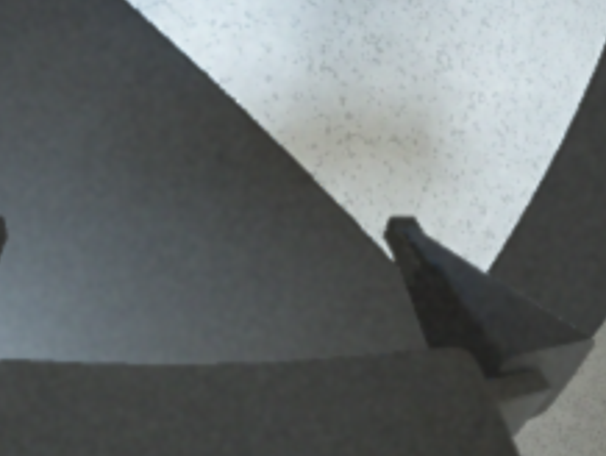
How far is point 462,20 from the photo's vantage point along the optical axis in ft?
0.95

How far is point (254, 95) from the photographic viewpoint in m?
0.24

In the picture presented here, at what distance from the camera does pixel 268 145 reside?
247mm

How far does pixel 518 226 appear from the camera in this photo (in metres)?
0.30

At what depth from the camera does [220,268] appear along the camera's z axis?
0.24 meters

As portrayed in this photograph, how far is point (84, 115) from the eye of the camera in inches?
8.50

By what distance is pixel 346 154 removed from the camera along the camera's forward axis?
0.854 feet

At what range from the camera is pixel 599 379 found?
1.39 m

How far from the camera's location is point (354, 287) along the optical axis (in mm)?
264
